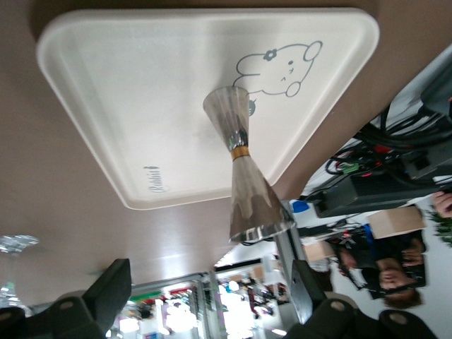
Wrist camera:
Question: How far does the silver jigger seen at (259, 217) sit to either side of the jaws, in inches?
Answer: Estimate: 1.2 in to the right.

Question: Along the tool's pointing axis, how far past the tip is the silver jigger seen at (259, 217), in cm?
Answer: 0.6 cm ahead.

